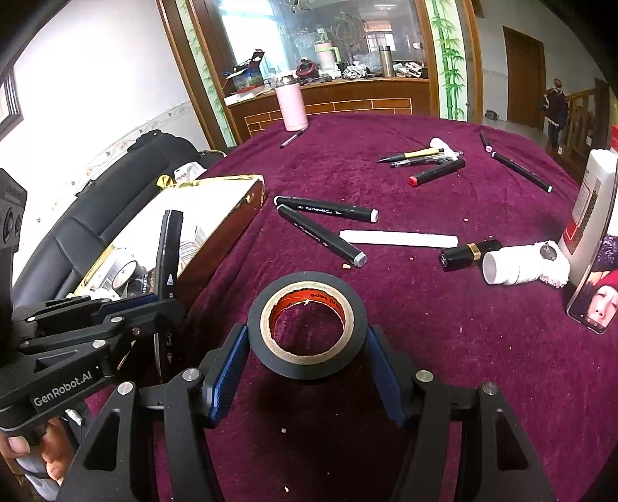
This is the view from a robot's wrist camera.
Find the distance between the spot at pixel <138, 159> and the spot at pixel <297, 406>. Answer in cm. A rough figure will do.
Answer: around 146 centimeters
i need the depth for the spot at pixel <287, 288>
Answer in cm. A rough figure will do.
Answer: around 13 centimeters
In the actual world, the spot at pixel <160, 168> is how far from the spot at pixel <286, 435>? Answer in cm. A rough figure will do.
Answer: around 144 centimeters
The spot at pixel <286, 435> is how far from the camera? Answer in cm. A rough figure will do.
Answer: around 14 centimeters
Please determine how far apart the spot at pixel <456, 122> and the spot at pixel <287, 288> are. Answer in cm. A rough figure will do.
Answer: around 71 centimeters
